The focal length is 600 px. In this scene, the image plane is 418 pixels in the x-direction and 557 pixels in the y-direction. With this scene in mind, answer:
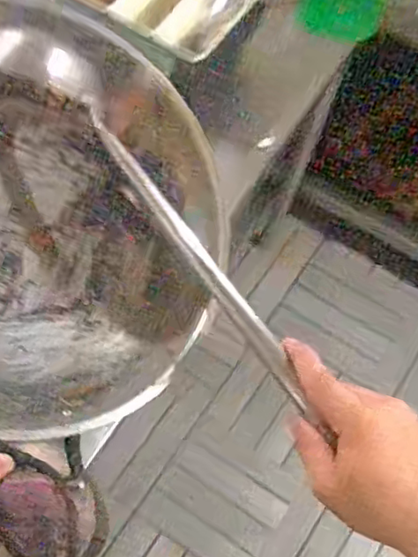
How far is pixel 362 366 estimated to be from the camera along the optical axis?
1.63m

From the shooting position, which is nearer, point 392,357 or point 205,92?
point 205,92

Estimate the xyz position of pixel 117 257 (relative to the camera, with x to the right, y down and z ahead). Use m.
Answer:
(-0.089, -0.018, 0.580)

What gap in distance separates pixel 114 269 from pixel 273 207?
41.78 inches

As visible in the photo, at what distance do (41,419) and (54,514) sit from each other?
83 millimetres

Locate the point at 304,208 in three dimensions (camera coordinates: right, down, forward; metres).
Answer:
(0.233, -0.166, 1.582)

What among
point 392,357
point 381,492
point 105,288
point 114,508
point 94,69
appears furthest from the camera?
point 392,357

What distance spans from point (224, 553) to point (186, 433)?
0.31 m

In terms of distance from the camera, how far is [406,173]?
147.9 centimetres

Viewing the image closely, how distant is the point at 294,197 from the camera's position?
1.57 meters

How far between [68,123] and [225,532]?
1.16 metres

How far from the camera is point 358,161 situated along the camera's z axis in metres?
1.51

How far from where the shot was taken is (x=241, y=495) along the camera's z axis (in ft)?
4.76

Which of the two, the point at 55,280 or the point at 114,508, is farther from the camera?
the point at 114,508

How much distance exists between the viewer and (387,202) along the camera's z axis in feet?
4.96

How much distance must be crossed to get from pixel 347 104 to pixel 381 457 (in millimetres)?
1209

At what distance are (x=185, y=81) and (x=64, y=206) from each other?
1.258 ft

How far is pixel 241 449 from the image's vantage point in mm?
1477

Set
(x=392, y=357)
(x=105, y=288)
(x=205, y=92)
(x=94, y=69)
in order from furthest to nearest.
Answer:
(x=392, y=357)
(x=205, y=92)
(x=105, y=288)
(x=94, y=69)

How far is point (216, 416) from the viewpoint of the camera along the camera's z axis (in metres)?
1.50

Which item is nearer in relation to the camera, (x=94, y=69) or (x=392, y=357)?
(x=94, y=69)

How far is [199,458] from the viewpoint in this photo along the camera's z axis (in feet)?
4.86

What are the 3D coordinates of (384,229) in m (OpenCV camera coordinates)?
(0.416, -0.107, 1.533)
